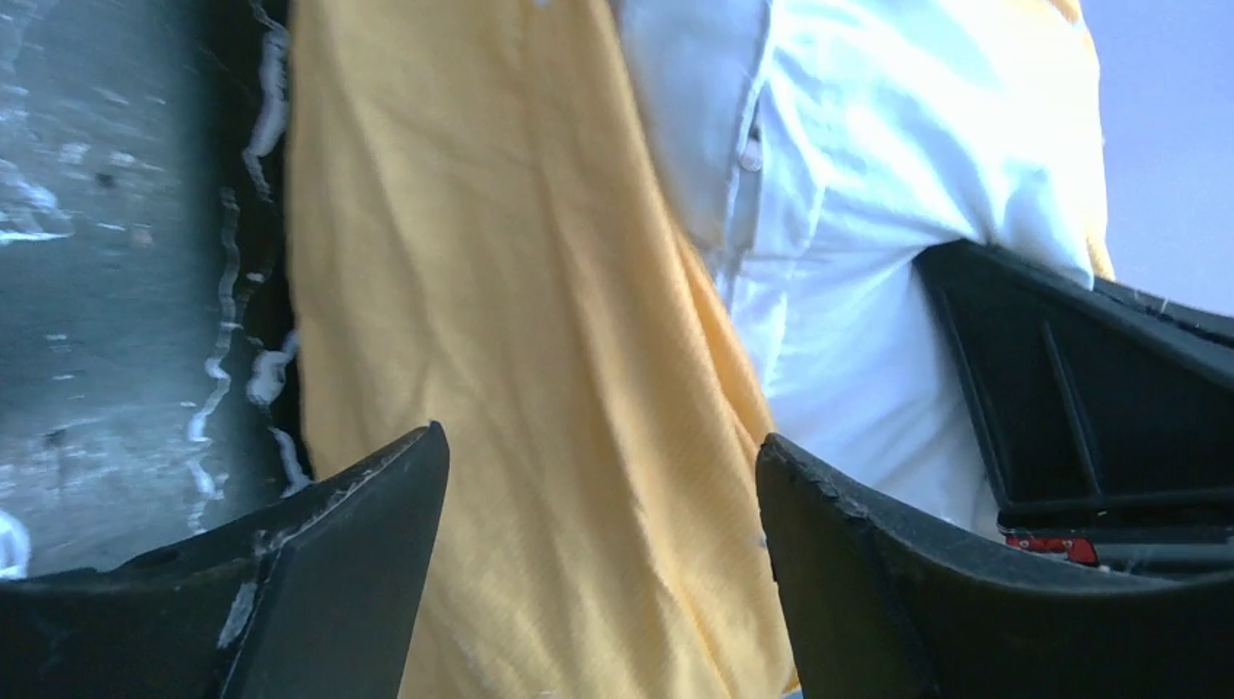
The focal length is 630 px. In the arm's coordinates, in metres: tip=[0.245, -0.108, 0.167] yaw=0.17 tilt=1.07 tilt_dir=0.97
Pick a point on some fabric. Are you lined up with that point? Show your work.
Fabric: at (511, 313)
Going straight down, the gripper lands at: (398, 381)
Offset right in the picture ≈ 0.020 m
Offset up in the picture ≈ 0.022 m
Picture right, in the arm's axes = (cos(yaw), sin(yaw)) = (cos(0.17), sin(0.17)) = (0.986, 0.169)
Picture up, in the arm's axes = (-sin(yaw), cos(yaw)) = (-0.169, 0.986)
Move = offset right × picture right + offset up × picture up = 0.020 × (0.986, 0.169) + 0.022 × (-0.169, 0.986) = (0.016, 0.025) m
Target = tip + move = (0.245, -0.108) + (0.016, 0.025) = (0.261, -0.083) m
Length of the move = √(0.016² + 0.025²) = 0.030 m
Lined up (within 0.02 m)? 0.030 ≥ 0.02, so no
